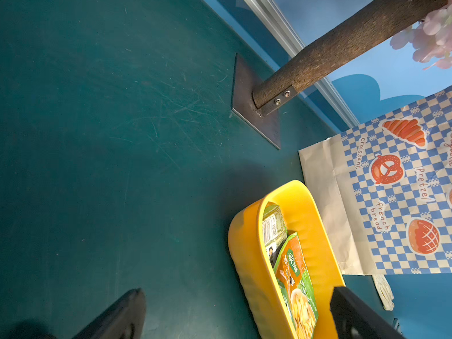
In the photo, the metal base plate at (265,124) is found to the right of the gripper.
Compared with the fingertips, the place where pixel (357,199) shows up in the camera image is higher.
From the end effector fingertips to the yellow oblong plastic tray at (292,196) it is 21.8 centimeters.
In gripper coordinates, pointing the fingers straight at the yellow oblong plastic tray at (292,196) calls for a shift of 8.0 centimeters to the right and 7.0 centimeters down.
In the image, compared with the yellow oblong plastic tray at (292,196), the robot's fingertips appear lower.
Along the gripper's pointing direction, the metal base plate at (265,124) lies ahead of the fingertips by 31.0 centimeters.
